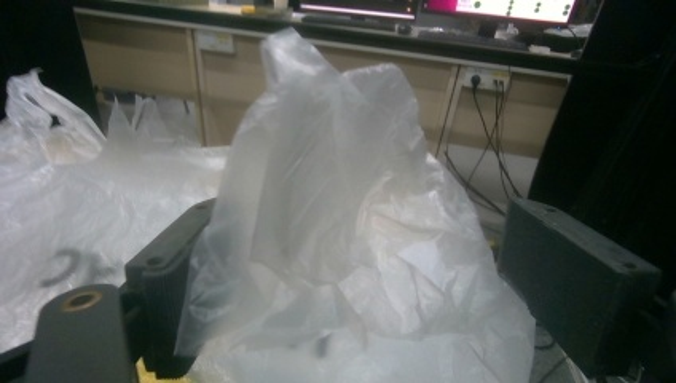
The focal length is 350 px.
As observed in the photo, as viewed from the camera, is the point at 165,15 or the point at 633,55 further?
the point at 165,15

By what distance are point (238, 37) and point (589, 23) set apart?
4.872ft

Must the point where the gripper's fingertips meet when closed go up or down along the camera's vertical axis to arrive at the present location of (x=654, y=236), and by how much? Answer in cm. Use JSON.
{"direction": "down", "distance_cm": 12.2}

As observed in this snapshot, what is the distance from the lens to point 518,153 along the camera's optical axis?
1.547 meters

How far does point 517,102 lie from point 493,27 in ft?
1.427

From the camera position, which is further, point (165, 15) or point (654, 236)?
point (165, 15)

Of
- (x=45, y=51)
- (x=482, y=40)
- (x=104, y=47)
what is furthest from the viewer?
(x=104, y=47)

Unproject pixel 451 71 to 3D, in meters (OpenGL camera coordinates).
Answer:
(0.485, 0.511, -1.463)

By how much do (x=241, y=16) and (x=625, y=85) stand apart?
46.24 inches

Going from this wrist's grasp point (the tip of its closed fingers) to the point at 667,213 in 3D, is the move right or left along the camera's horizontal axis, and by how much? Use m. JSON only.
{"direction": "right", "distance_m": 0.893}

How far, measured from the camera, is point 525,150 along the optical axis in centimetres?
153.7

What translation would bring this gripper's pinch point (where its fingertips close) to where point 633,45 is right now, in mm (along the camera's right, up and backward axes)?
(796, 404, -824)

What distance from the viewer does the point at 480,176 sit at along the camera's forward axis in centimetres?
168.9

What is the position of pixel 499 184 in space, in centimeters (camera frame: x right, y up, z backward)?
(75.0, 3.4, -159.8)

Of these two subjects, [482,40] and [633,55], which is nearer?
[633,55]

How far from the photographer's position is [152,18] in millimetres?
1193

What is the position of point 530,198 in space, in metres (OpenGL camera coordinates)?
(0.722, -0.026, -1.293)

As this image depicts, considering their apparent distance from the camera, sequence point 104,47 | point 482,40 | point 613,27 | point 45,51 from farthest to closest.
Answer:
point 104,47
point 482,40
point 45,51
point 613,27

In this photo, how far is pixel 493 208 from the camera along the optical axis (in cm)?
175.4

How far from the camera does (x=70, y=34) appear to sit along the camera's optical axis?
1.207 m

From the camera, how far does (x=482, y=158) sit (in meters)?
1.625

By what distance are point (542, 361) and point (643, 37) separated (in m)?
0.957

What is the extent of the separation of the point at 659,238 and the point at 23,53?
1.996 meters

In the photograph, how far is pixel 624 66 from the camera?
94.3cm

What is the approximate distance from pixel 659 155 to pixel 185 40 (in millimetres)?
1826

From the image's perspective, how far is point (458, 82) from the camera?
1.474 metres

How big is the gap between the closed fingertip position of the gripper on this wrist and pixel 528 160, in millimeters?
1671
